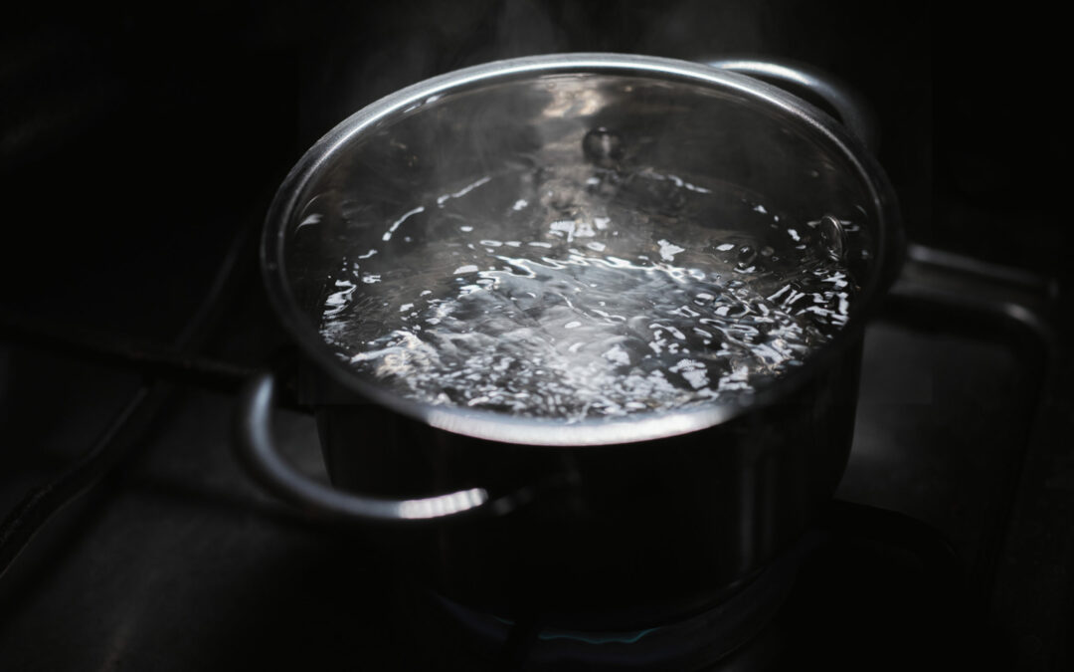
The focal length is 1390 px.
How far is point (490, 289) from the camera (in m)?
0.568
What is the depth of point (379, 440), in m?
0.460
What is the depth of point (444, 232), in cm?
60.5
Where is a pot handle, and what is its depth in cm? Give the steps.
Location: (321, 493)
Opposite edges: (236, 432), (504, 512)
Apparent size = √((504 − 236)² + (512 − 432)²) = 280 px
Physical size ≈ 8.6 cm
Depth = focal length × physical size ÷ apparent size = 1390 × 8.6 ÷ 280 = 42.7 cm
